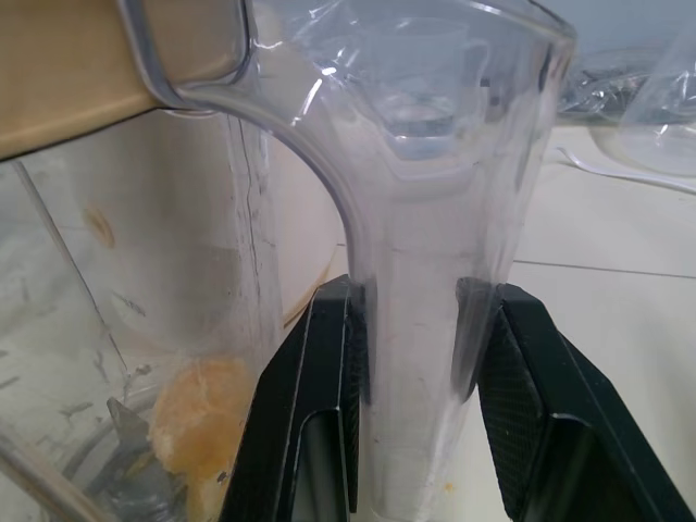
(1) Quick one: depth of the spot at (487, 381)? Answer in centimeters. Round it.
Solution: 8cm
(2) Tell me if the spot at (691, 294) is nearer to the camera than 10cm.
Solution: no
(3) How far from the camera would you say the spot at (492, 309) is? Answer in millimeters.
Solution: 75mm
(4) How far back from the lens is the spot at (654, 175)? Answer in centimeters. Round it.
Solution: 35cm
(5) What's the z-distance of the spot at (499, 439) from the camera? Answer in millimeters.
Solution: 72mm
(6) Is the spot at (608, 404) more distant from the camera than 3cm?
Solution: yes
